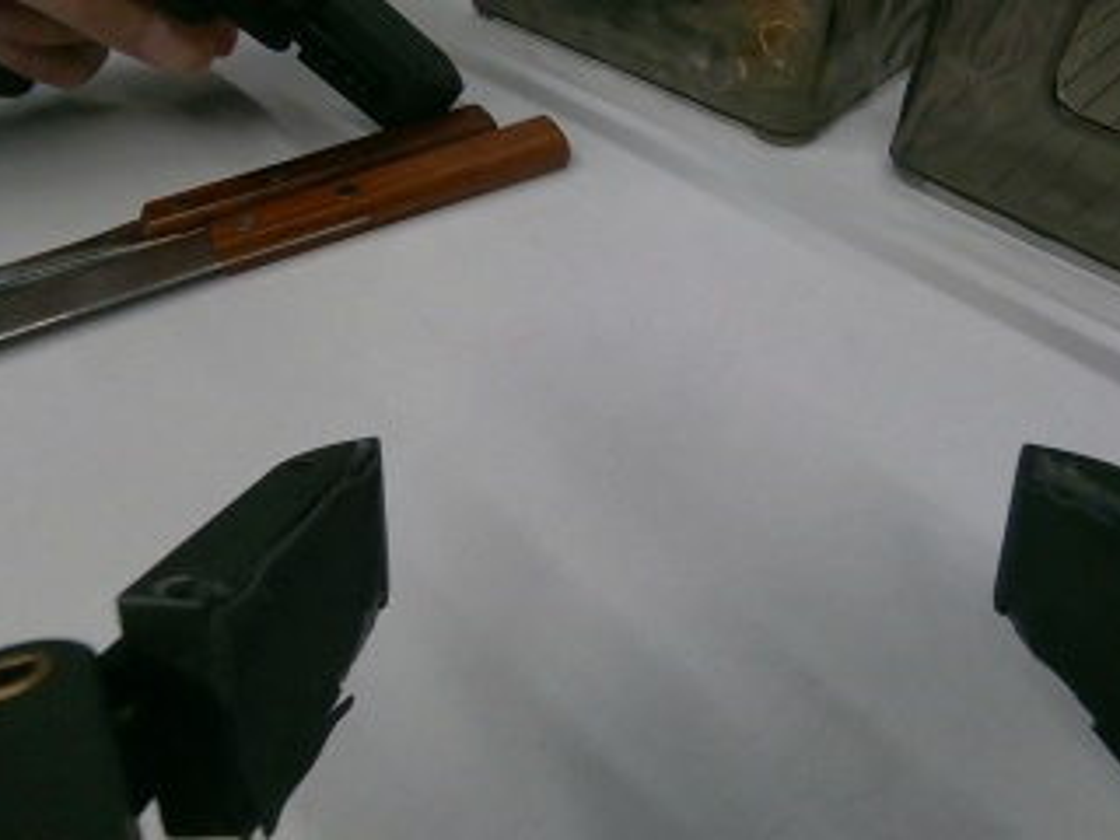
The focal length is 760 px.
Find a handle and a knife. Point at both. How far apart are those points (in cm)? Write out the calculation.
Handle: at (386, 194), depth: about 20.1 cm
Knife: at (246, 218), depth: about 19.7 cm
Difference in the image plane: about 3.6 cm
Depth difference = 20.1 - 19.7 = 0.4 cm
Straight-line distance = sqrt(difference in the image plane^2 + depth difference^2) = sqrt(3.6^2 + 0.4^2) = 3.6 cm
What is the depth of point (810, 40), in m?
0.20
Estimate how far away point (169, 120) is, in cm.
24.5
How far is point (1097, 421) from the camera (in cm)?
15.6
